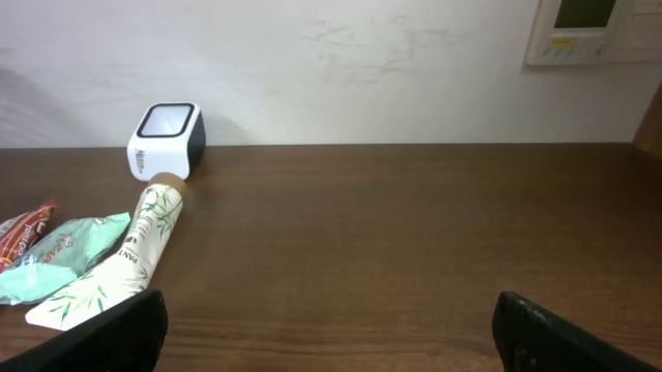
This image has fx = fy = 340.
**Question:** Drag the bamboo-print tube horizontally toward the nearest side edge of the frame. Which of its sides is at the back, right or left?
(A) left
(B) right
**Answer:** B

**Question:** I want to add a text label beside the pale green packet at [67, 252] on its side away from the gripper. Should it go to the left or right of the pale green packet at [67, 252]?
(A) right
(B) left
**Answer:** B

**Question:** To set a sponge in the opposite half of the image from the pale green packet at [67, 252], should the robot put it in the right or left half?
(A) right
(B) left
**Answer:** A

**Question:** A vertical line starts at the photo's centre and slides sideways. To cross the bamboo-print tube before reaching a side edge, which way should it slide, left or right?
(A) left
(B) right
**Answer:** A

